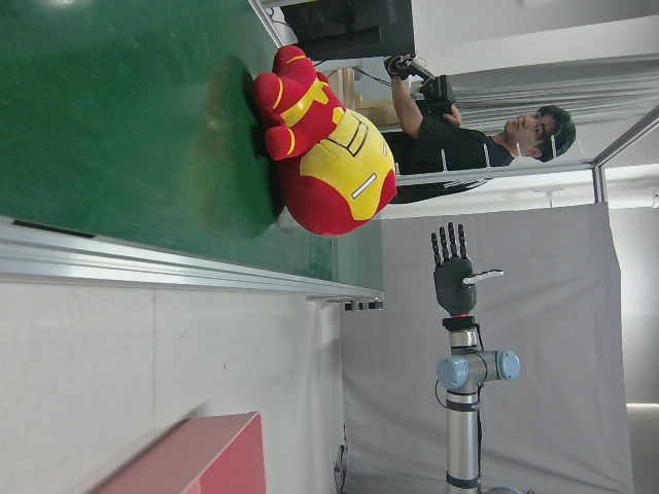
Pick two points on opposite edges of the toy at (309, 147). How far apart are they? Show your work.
Physical size ≈ 9.6 cm
Opposite edges: (279, 177), (349, 110)
Size in pixels = sqrt((349 - 279)^2 + (177 - 110)^2) = 97 px
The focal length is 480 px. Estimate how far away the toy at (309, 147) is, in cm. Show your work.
Distance from the camera = focal length * physical size / size in pixels = 480 * 9.6 / 97 = 47.5 cm
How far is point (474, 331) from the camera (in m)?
1.276
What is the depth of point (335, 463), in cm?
153.6
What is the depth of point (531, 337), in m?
1.586
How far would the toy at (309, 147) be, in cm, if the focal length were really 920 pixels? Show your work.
Distance from the camera = focal length * physical size / size in pixels = 920 * 9.6 / 97 = 91.1 cm
